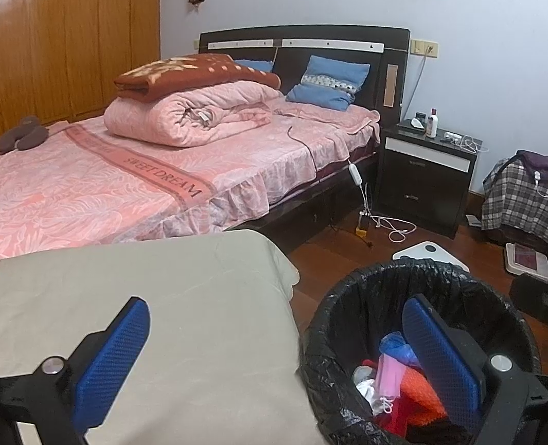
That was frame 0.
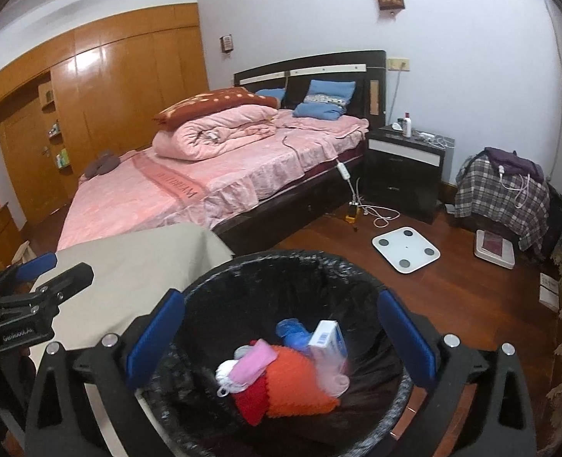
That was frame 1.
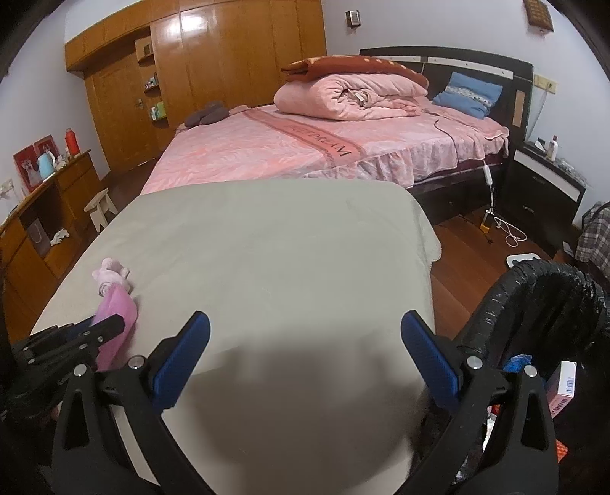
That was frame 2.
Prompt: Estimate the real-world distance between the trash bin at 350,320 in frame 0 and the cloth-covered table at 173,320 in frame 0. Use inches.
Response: 9.8 inches

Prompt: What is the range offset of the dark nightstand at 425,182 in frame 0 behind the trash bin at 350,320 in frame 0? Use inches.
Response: 39.0 inches

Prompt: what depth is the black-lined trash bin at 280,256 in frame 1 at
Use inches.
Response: 14.6 inches

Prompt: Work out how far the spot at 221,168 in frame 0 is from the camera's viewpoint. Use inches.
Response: 41.0 inches

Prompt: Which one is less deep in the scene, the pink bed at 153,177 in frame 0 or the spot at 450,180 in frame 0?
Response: the pink bed at 153,177 in frame 0

